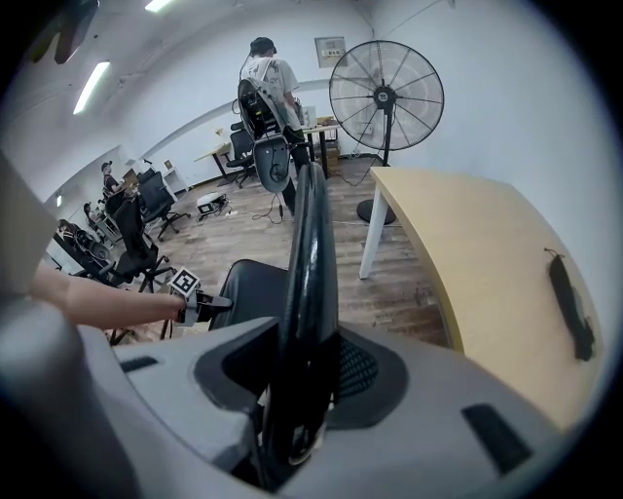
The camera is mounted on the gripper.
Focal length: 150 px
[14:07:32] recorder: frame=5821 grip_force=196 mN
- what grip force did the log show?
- 196 mN
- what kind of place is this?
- it looks like an office or workroom with white walls and a wood-look floor.
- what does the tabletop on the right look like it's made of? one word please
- wood
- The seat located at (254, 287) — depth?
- Approx. 0.46m.
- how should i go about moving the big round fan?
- make sure it's switched off and unplugged, then hold it by the pole and keep your fingers out of the cage.
